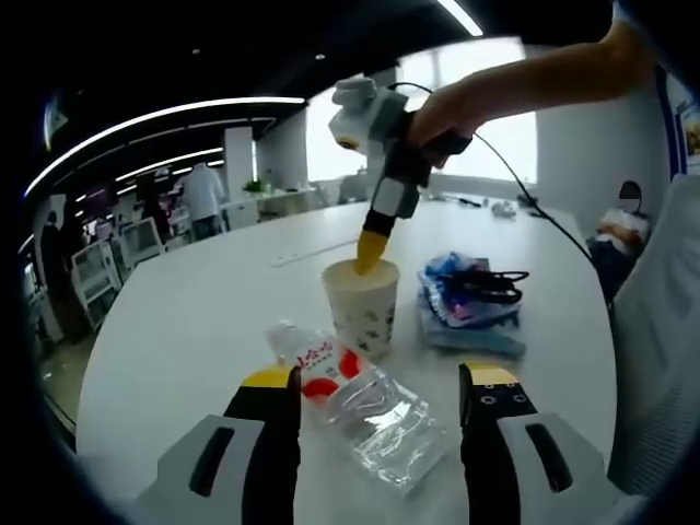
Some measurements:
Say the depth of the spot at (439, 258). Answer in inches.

~13.8 in.

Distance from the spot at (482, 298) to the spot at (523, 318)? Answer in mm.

~86 mm.

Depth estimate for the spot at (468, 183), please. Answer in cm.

~234.6 cm.

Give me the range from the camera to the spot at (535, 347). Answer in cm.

~19.8 cm.

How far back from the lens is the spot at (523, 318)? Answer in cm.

~24.8 cm.

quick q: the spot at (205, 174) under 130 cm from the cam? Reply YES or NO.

NO.

